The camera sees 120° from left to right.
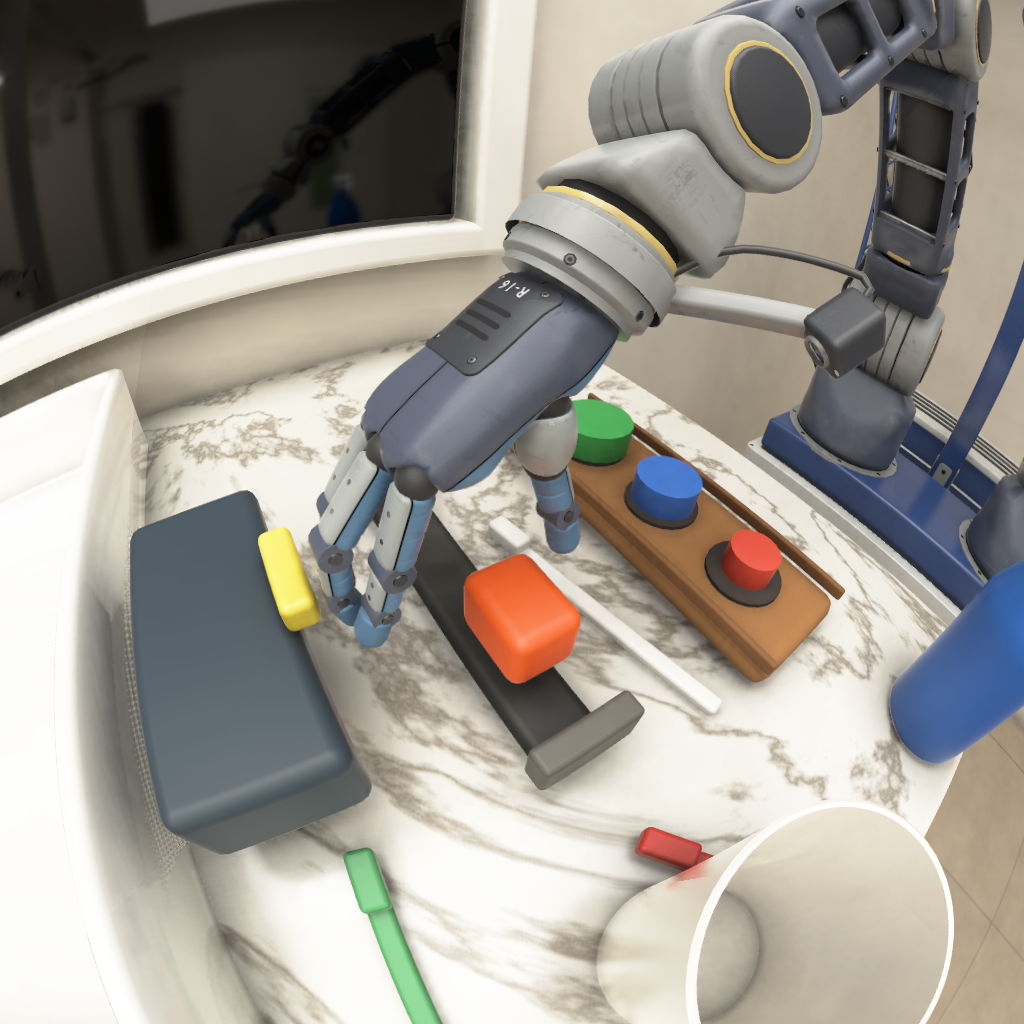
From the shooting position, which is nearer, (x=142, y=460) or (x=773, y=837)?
(x=773, y=837)

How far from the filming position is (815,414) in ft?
1.594

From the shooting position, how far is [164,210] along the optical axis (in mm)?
297

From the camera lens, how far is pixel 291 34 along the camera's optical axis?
0.819ft

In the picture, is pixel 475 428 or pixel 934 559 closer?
pixel 475 428

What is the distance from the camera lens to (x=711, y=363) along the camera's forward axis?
996 mm

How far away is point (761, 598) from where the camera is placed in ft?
0.890

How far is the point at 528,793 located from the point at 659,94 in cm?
29.2

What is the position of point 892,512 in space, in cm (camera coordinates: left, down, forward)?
(-41.5, 0.1, 41.8)

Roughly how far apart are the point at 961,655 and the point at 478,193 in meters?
0.571

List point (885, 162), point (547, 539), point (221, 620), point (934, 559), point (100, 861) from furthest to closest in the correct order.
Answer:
point (934, 559) > point (885, 162) > point (547, 539) > point (221, 620) > point (100, 861)

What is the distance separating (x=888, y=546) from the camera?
42.7 centimetres

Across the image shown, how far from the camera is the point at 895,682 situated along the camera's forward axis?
0.244 metres

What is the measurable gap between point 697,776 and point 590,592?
0.438ft

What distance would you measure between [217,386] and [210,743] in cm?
46.5

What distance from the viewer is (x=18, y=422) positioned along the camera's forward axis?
0.938 ft

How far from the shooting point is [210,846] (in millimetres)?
128

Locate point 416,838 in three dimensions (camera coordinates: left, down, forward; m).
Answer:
(0.044, 0.150, 0.187)

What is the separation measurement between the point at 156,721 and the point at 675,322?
3.101ft

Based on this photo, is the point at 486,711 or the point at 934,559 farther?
the point at 934,559

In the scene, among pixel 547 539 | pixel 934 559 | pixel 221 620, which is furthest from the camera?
pixel 934 559

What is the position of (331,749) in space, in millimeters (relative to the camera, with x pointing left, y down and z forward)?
(61, 80, 144)

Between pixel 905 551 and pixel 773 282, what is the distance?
81.1 centimetres
